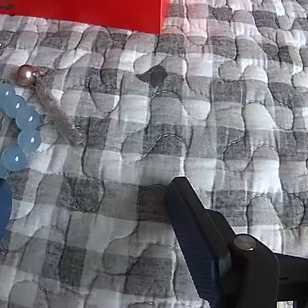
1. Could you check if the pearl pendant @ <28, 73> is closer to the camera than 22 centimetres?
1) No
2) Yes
2
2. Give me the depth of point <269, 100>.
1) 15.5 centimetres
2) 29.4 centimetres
1
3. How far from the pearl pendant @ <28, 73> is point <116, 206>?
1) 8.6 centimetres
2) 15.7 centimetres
1
